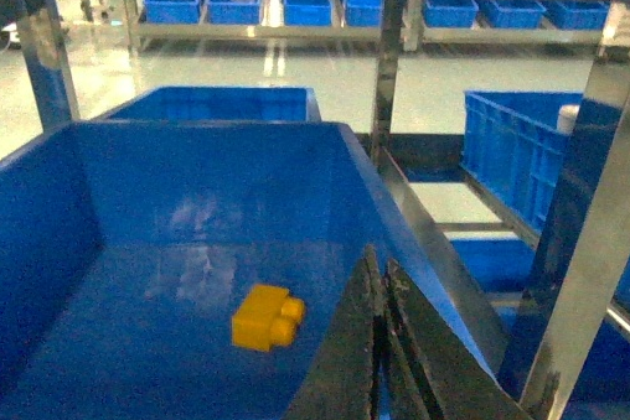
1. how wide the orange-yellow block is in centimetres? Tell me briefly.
The breadth of the orange-yellow block is about 6.0 cm.
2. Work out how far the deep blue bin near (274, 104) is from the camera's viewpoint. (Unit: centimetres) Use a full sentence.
The camera depth at the deep blue bin near (274, 104) is 107.8 cm.
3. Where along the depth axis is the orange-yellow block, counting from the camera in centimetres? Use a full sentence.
The z-distance from the camera to the orange-yellow block is 47.5 cm.
